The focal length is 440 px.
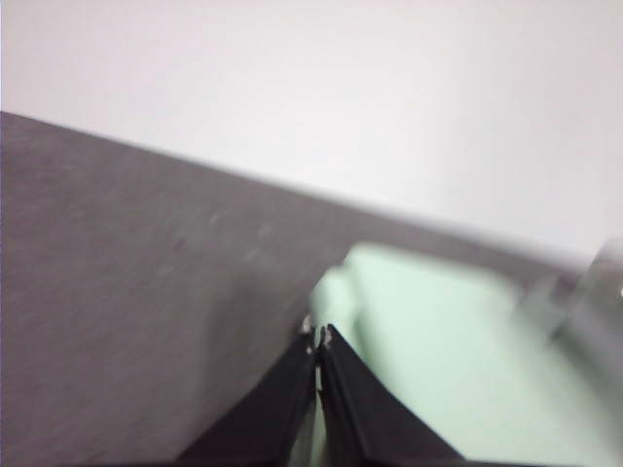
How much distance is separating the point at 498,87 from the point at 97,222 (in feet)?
2.006

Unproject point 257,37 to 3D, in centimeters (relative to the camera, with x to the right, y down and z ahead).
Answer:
(-8.7, -27.8, 62.7)

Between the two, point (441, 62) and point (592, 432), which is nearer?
point (592, 432)

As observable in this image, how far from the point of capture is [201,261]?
1.441ft

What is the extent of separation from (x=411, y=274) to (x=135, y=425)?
217 mm

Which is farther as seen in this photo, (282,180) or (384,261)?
(282,180)

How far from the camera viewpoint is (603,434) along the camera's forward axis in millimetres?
248

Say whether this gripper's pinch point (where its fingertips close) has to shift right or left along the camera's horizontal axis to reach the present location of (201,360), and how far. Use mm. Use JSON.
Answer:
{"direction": "left", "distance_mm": 86}

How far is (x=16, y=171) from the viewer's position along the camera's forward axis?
48.2 centimetres

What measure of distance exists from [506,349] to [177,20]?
0.575m

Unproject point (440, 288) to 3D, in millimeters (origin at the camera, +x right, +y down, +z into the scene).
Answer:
(95, 43, 347)

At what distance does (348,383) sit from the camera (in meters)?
0.086

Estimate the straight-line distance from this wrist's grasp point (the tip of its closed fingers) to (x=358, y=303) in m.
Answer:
0.181

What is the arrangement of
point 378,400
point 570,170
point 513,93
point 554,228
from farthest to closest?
1. point 554,228
2. point 570,170
3. point 513,93
4. point 378,400

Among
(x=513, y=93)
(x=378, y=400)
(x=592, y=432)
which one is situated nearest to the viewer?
(x=378, y=400)

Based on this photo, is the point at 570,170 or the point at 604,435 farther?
the point at 570,170

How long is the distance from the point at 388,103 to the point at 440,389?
54.5cm

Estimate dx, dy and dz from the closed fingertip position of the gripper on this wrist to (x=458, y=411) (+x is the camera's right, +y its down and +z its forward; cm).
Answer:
(7.0, 6.0, 10.2)

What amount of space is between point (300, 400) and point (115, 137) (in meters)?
0.678

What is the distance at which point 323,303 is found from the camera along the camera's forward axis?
30.4cm

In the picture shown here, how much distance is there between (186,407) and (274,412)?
0.232 meters

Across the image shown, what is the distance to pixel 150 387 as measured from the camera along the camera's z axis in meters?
0.287

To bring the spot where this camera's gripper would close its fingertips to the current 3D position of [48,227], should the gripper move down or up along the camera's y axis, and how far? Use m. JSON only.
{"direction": "up", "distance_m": 0.036}

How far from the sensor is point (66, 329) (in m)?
0.307

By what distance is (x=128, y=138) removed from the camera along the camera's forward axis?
0.669 meters

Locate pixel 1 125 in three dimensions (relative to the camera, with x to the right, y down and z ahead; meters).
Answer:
(-0.416, -0.142, 0.580)

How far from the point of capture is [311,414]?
102 mm
